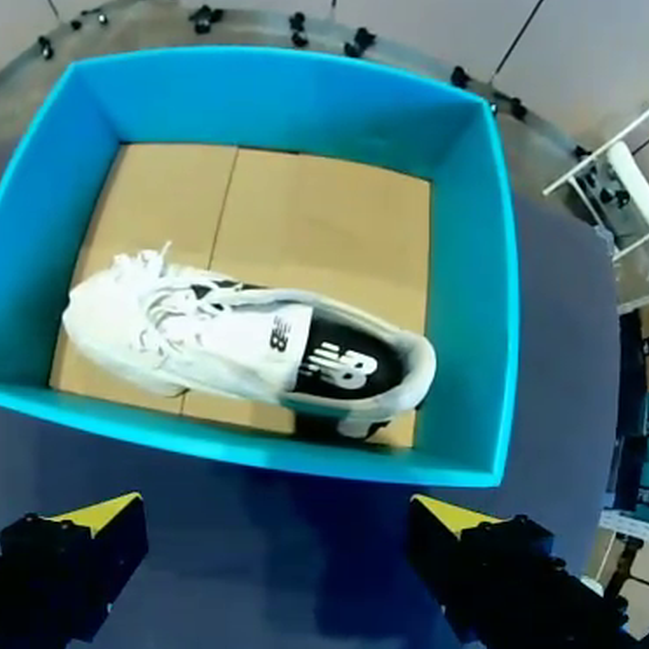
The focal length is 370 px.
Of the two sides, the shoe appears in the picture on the left.
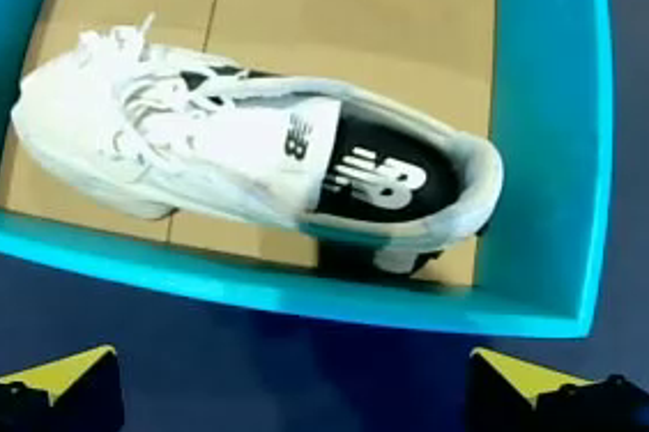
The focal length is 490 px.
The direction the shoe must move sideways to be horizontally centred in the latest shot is right.
